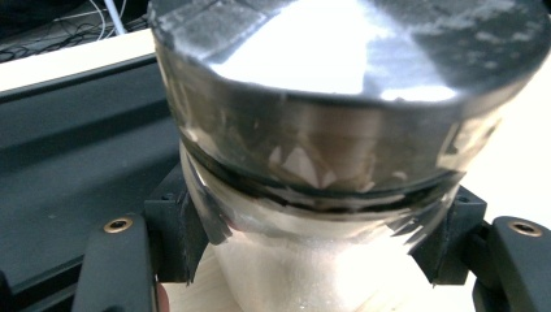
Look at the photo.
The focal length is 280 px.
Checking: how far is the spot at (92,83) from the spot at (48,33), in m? 1.984
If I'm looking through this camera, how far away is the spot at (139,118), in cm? 21.7
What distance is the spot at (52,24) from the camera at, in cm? 165.9
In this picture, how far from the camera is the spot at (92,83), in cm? 24.6
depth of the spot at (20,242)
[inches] 5.8
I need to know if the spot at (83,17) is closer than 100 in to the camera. Yes.
